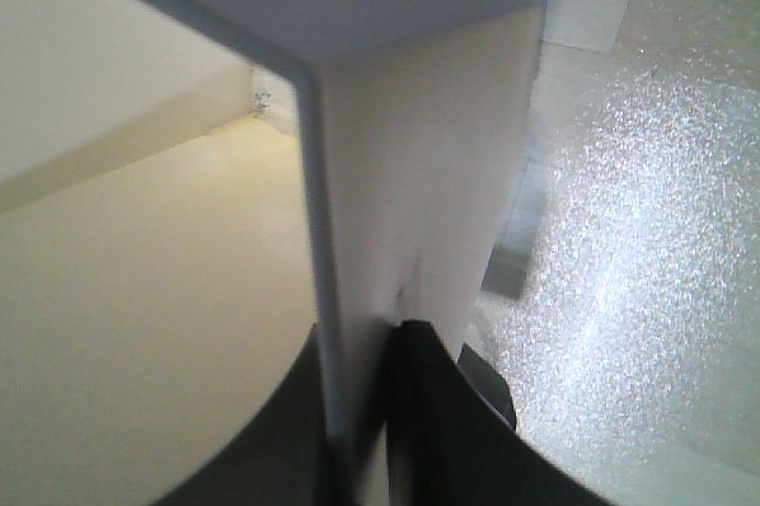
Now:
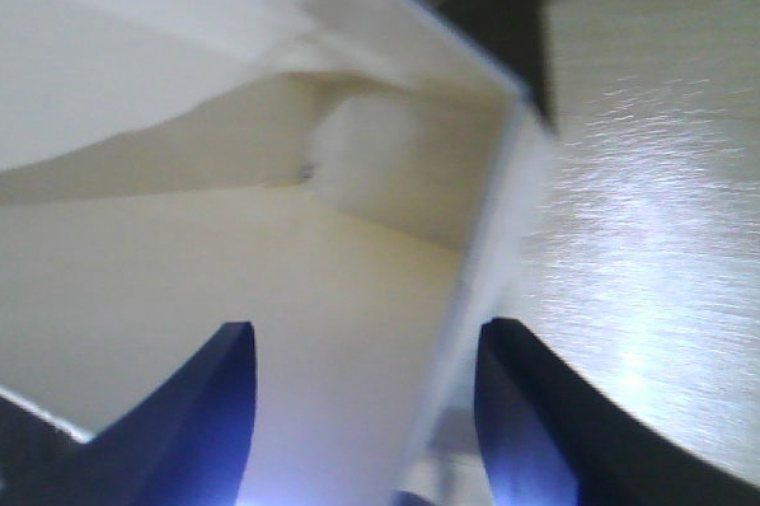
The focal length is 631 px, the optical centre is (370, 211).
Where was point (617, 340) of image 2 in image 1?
[655, 177]
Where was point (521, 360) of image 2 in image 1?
on the gripper
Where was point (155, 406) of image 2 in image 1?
on the gripper
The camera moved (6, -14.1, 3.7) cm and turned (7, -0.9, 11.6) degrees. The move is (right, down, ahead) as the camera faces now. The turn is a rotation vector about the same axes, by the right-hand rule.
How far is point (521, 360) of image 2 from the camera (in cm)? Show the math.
Match in image 1: it moves with the camera, so can't triangulate
Estimated depth ~ 9.9 cm
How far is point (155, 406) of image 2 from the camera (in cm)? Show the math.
Match in image 1: it moves with the camera, so can't triangulate
Estimated depth ~ 8.9 cm
